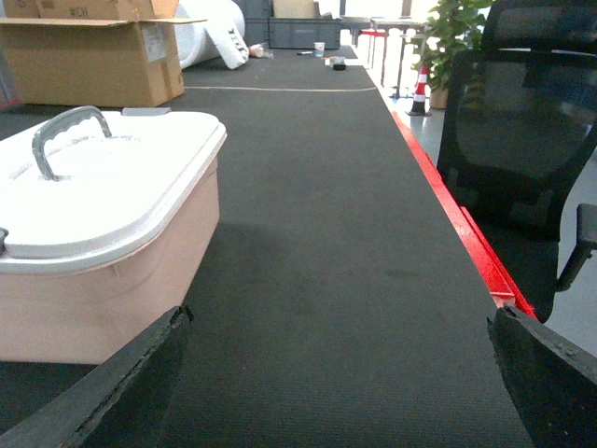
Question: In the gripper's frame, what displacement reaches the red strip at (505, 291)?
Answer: 22.7 centimeters right, 21.5 centimeters down, 27.8 centimeters forward

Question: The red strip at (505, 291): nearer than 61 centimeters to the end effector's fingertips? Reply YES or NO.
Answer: YES

